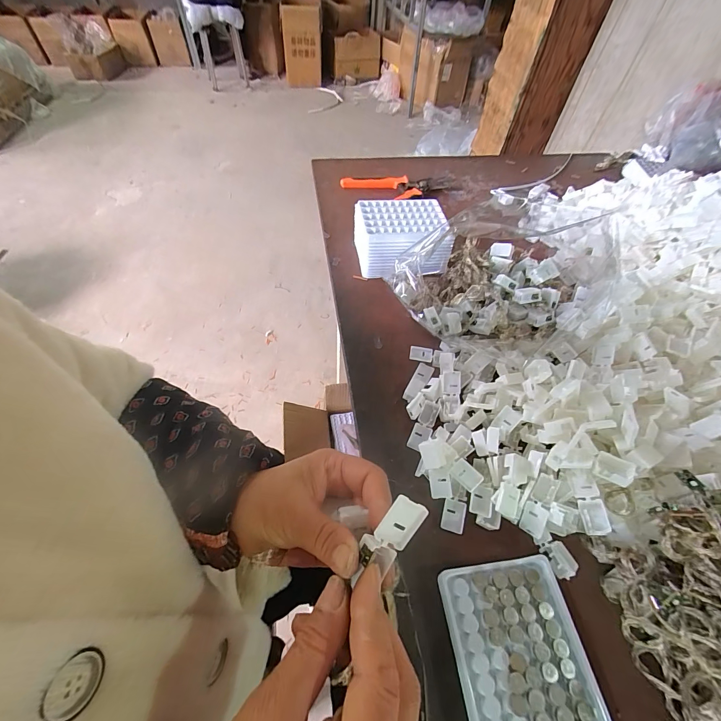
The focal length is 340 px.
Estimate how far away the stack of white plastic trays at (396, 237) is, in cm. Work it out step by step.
Edges: (353, 239), (454, 239)
True size ≈ 14.9 cm
Size in the image = 454 − 353 = 101 px
Distance from the camera = focal length × true size / size in the image = 340 × 14.9 / 101 = 50.2 cm
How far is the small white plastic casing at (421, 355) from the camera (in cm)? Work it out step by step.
Edges: (409, 352), (433, 356)
True size ≈ 3.0 cm
Size in the image = √((433 − 409)² + (356 − 352)²) = 24 px
Distance from the camera = focal length × true size / size in the image = 340 × 3.0 / 24 = 42.5 cm
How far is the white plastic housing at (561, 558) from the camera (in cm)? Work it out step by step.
Edges: (546, 542), (570, 579)
True size ≈ 3.9 cm
Size in the image = √((570 − 546)² + (579 − 542)²) = 44 px
Distance from the camera = focal length × true size / size in the image = 340 × 3.9 / 44 = 30.1 cm
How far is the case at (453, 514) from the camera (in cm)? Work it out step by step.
Edges: (456, 499), (450, 532)
True size ≈ 3.2 cm
Size in the image = √((456 − 450)² + (532 − 499)²) = 34 px
Distance from the camera = focal length × true size / size in the image = 340 × 3.2 / 34 = 32.0 cm
